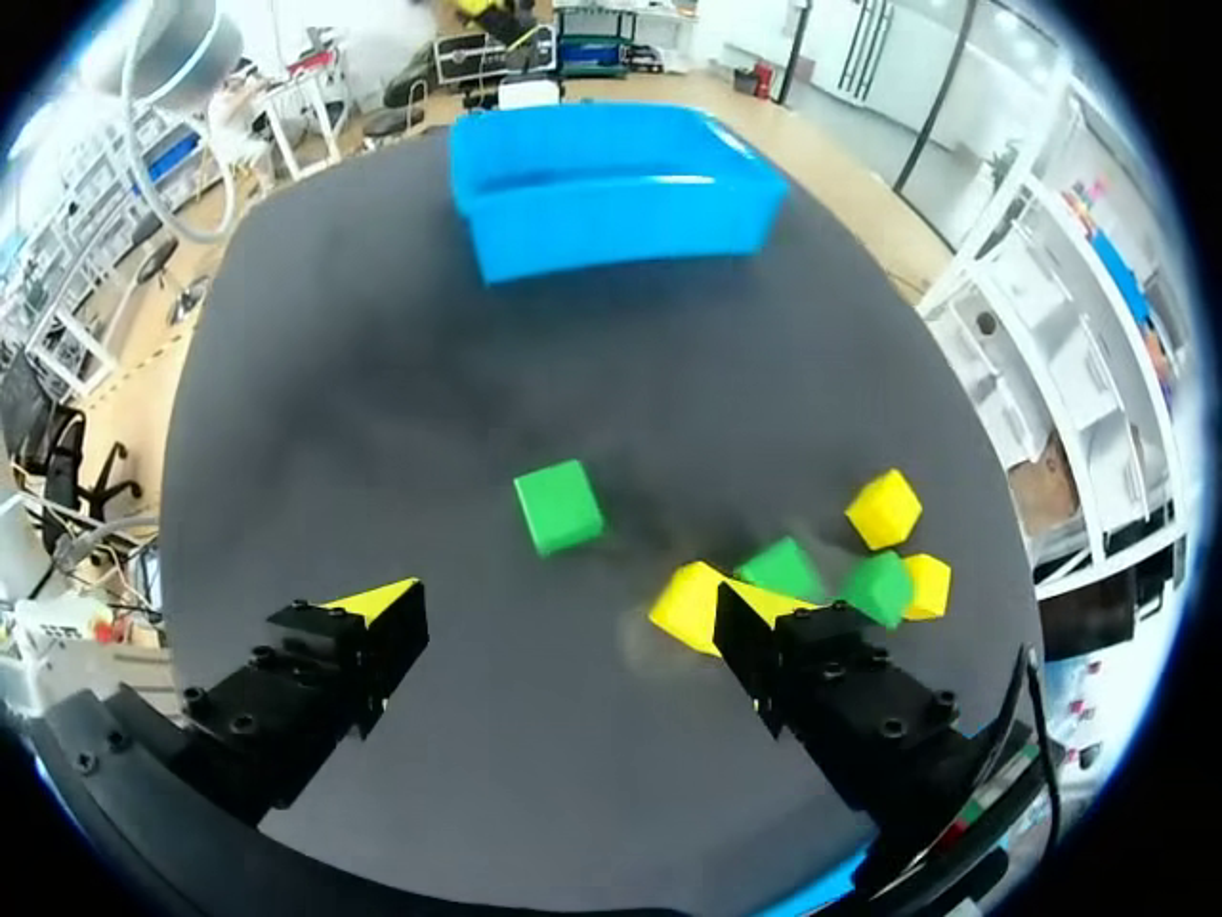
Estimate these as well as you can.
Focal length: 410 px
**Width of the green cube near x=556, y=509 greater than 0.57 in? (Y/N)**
Y

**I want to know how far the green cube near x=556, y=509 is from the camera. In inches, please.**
~6.5 in

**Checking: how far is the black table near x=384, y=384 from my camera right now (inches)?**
~8.6 in

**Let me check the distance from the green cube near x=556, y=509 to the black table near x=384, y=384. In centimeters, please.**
~13.6 cm

